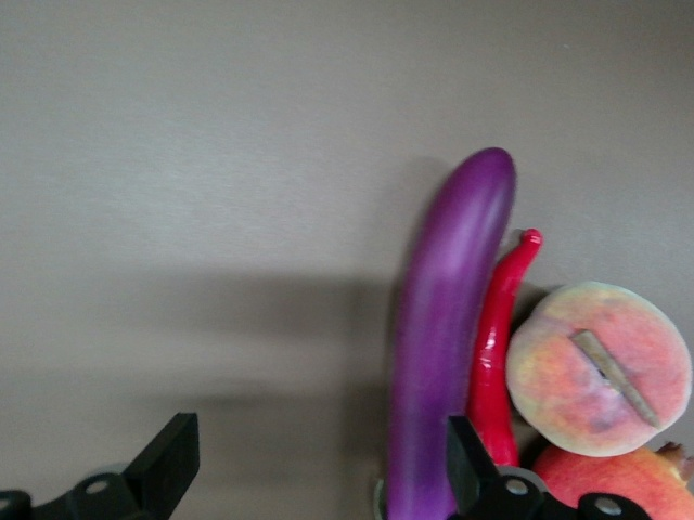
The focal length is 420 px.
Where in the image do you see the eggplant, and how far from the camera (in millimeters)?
(445, 347), 182 millimeters

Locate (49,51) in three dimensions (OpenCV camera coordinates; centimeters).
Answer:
(-13.6, -9.6, 18.8)

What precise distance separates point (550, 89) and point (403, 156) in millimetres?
93

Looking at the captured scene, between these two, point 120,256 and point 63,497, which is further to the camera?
point 120,256

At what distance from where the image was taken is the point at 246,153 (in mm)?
206

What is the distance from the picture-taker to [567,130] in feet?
0.77

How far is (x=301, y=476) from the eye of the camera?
223 mm

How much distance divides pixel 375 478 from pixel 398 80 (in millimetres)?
214

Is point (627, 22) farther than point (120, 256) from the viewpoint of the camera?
Yes

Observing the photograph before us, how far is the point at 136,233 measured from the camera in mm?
199

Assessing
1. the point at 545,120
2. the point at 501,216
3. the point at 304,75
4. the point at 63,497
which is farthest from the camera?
the point at 545,120

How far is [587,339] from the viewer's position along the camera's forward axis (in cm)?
18.0

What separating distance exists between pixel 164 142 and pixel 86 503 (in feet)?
0.51

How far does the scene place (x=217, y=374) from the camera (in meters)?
0.21

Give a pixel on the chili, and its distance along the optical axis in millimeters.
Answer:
(497, 358), 214 millimeters

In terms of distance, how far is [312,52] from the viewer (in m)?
0.21

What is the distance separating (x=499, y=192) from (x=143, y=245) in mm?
167

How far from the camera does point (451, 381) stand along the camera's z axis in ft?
0.61

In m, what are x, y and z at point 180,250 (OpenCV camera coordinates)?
(-0.083, -0.007, 0.204)
